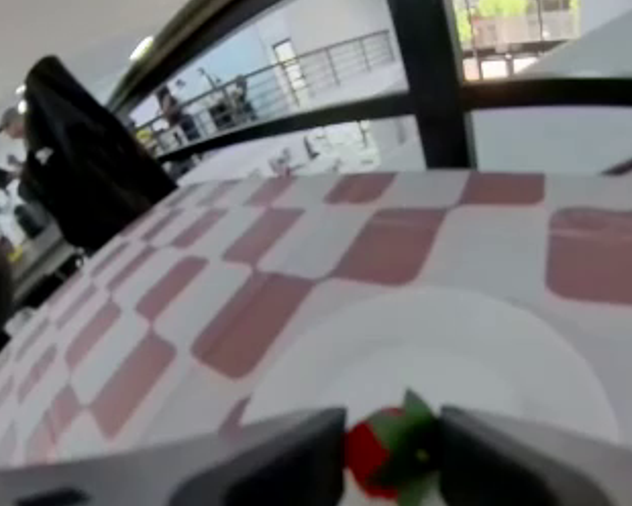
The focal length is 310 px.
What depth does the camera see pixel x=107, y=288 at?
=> approx. 15.1 in
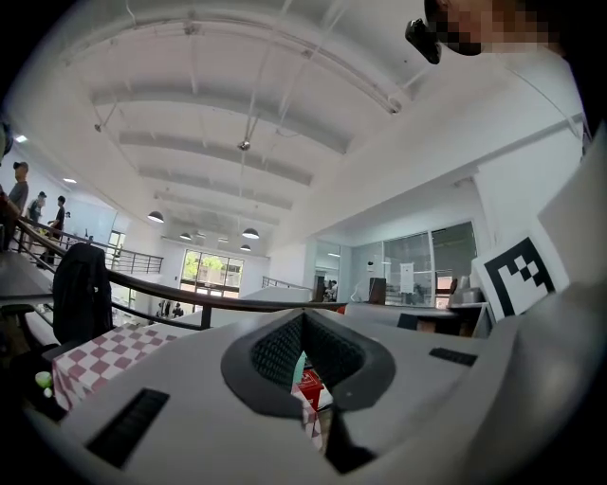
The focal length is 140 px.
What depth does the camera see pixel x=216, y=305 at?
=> approx. 31.8 in
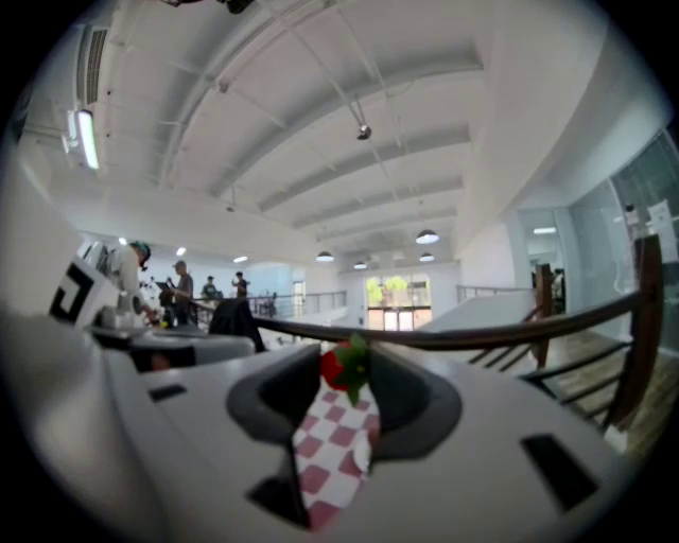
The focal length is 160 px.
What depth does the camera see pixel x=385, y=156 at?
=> approx. 108.6 in
